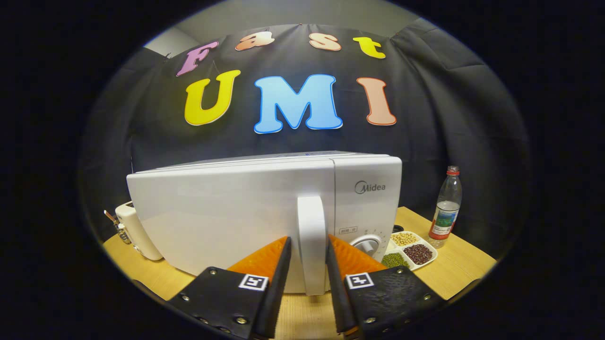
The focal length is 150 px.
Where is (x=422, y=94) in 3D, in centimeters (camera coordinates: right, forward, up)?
(60.9, 52.9, 49.5)

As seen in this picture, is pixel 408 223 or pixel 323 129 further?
pixel 323 129

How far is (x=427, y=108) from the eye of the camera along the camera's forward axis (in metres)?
0.534

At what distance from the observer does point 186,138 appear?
1.681 ft

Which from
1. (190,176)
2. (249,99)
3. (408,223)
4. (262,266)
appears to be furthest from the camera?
(249,99)

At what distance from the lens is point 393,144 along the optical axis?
58.4 centimetres

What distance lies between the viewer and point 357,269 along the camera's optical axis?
0.078m

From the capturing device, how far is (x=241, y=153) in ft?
1.788

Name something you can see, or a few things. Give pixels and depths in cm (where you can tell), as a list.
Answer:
- microwave [265, 213]: 12.6 cm
- table [453, 269]

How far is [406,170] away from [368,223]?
603mm

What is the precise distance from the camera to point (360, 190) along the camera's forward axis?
12.9cm

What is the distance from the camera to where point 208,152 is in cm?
53.2

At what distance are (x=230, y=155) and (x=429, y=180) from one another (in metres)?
0.898

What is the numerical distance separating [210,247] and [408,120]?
84.4 centimetres

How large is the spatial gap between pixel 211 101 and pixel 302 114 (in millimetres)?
419

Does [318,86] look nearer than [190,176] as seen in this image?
No

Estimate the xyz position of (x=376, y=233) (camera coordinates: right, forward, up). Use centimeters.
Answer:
(7.2, 14.0, -6.8)

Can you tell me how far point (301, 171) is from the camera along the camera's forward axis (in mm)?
121
